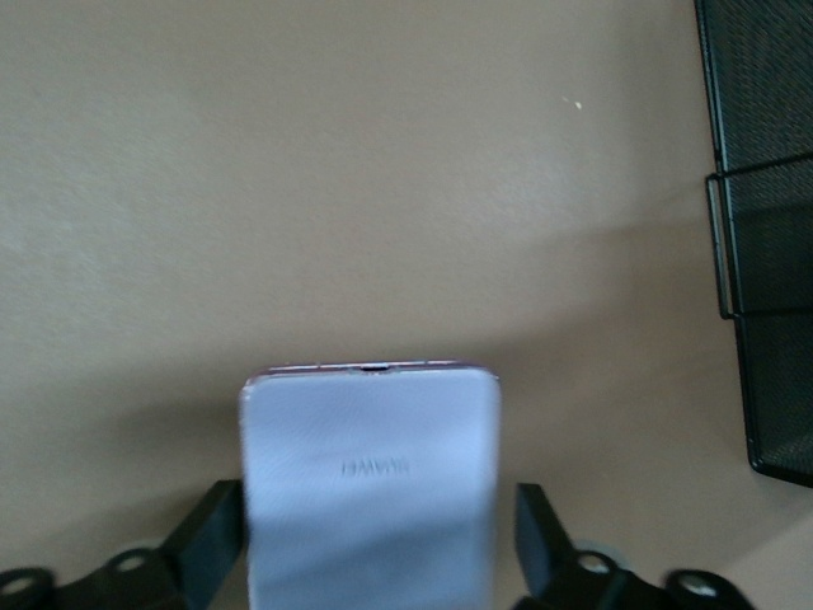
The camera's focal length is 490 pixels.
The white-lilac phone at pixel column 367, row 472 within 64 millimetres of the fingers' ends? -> Yes.
